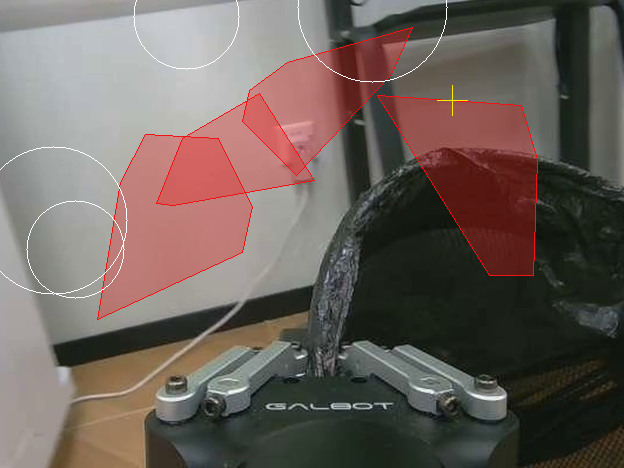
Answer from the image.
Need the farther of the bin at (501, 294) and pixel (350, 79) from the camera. pixel (350, 79)
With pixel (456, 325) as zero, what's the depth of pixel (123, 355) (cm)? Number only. 72.3
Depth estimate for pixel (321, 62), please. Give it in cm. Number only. 97.9
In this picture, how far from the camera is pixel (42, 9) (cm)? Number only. 82.4
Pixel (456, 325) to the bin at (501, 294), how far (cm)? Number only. 3.2
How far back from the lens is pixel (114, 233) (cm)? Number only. 95.6
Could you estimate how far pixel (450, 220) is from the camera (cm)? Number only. 26.7
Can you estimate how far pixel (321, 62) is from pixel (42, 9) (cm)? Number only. 54.3
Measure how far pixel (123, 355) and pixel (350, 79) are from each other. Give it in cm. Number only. 75.2
